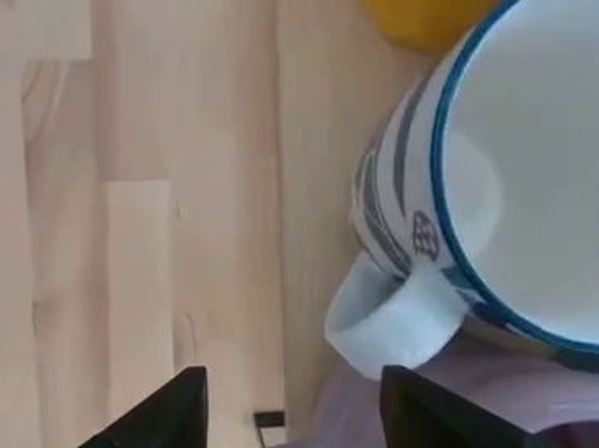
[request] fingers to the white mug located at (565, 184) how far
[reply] The white mug located at (565, 184) is 0.081 m away.
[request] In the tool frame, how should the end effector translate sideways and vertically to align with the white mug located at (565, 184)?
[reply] The sideways and vertical offset from the gripper's axis to the white mug located at (565, 184) is 0.066 m to the right and 0.036 m up.
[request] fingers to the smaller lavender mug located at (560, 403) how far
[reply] The smaller lavender mug located at (560, 403) is 0.061 m away.
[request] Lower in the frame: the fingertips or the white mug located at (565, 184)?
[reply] In the frame, the fingertips appear lower than the white mug located at (565, 184).
